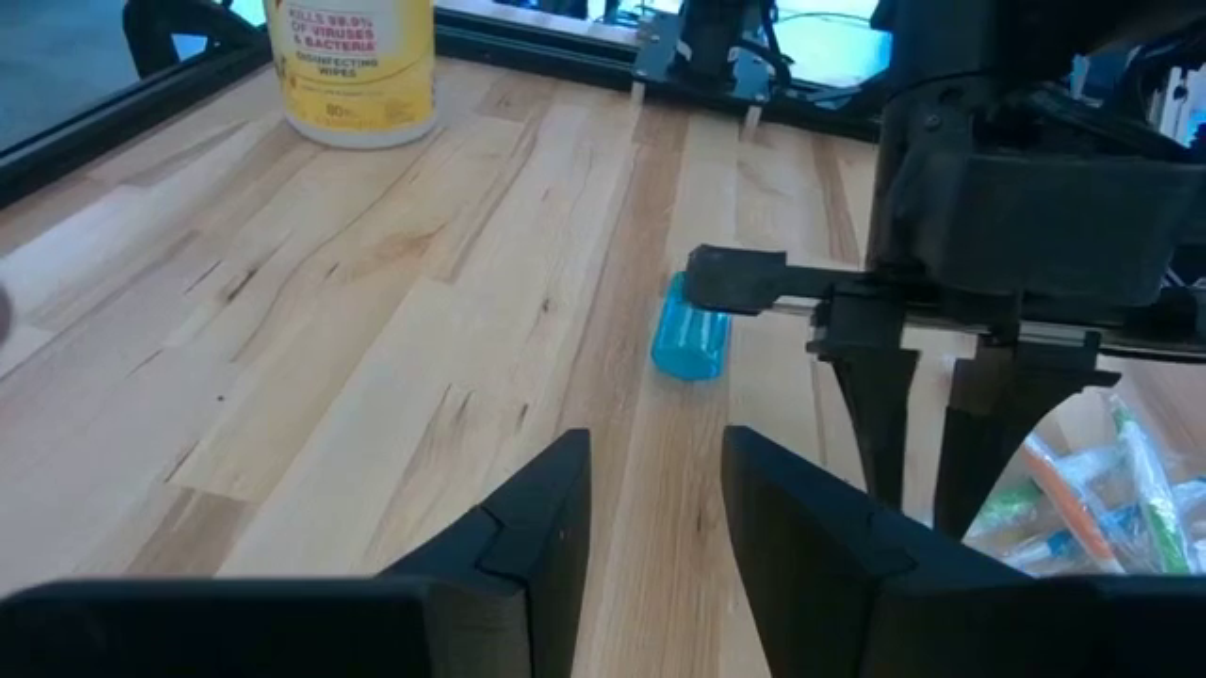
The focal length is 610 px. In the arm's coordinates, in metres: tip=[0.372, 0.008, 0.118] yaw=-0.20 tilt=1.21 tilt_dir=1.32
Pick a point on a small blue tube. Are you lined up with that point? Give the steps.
Small blue tube: at (688, 339)
Going straight down, the gripper lands: below the image
Error right in the image ≈ 0.043 m
Error up in the image ≈ 0.159 m
Image right, in the arm's axes = (cos(yaw), sin(yaw)) = (cos(-0.20), sin(-0.20)) = (0.980, -0.199)
Image up, in the arm's axes = (-sin(yaw), cos(yaw)) = (0.199, 0.980)
Move = error right × image right + error up × image up = 0.043 × (0.980, -0.199) + 0.159 × (0.199, 0.980) = (0.074, 0.147) m
New position = tip + move = (0.372, 0.008) + (0.074, 0.147) = (0.446, 0.155) m
Length of the move = √(0.074² + 0.147²) = 0.165 m
Lined up (within 0.02 m)? 0.165 ≥ 0.02, so no
